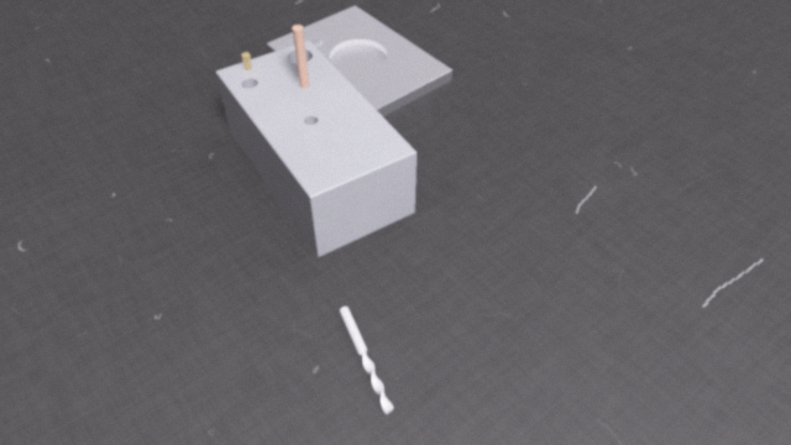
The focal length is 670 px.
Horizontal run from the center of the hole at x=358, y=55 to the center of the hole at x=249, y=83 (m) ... 0.105
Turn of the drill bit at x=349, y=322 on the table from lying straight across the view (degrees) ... 67
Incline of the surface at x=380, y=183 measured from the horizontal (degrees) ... 90
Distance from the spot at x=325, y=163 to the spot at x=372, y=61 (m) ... 0.162
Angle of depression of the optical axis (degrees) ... 48
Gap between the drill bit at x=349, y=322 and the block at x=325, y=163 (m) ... 0.040
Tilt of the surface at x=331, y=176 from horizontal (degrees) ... 0
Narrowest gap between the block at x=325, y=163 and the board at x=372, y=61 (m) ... 0.005
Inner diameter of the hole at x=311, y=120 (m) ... 0.008
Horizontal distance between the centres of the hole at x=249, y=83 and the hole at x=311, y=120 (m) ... 0.052
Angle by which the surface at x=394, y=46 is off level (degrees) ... 0
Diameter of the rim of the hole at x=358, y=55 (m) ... 0.042
